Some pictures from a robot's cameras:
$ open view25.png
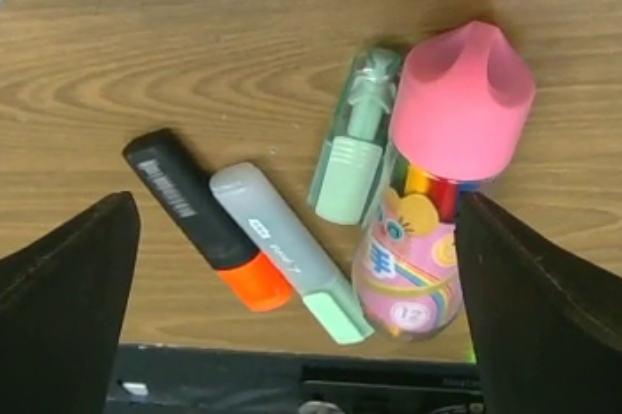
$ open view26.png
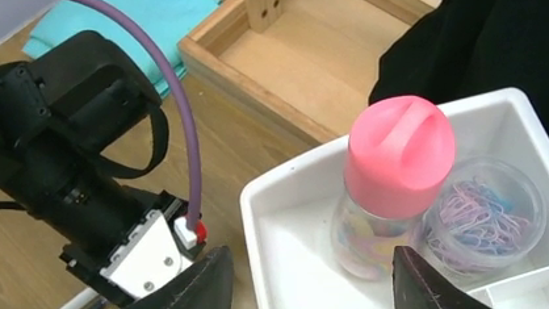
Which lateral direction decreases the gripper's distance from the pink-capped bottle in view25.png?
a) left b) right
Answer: b) right
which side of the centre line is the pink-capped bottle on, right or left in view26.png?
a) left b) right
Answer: b) right
